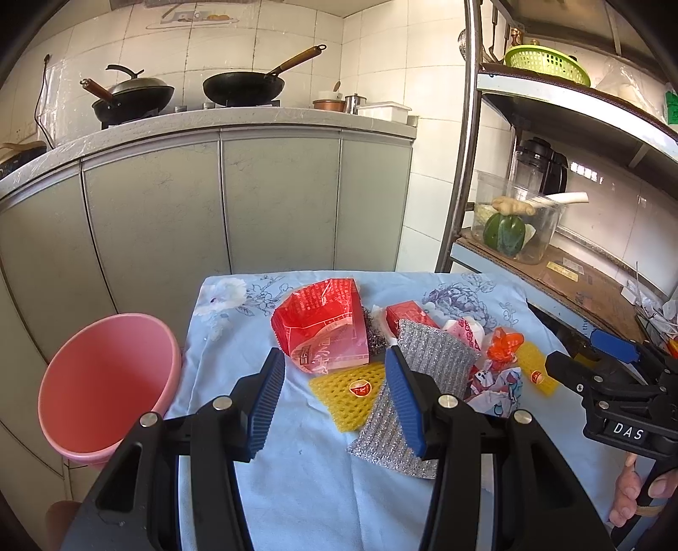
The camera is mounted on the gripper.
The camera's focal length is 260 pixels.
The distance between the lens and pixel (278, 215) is 77.7 cm.
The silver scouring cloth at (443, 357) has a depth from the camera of 20.8 cm.
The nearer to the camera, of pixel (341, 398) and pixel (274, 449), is pixel (274, 449).
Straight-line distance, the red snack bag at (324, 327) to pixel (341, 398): 6.3 cm.
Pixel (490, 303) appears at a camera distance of 37.3 cm.
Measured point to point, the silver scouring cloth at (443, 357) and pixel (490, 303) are 23.1 cm apart.
